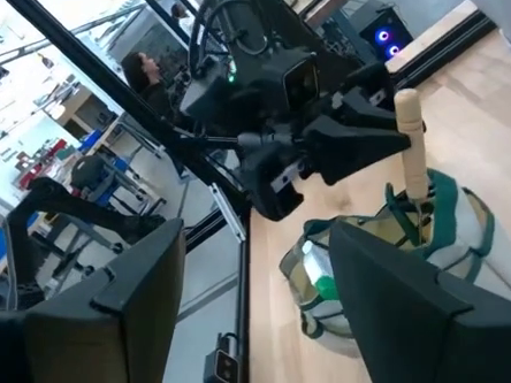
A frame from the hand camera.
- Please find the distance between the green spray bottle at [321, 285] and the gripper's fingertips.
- Something like 22 cm.
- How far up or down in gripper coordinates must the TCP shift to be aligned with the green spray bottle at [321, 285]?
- It's 14 cm down in the gripper's frame.
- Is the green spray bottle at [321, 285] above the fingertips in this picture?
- No.
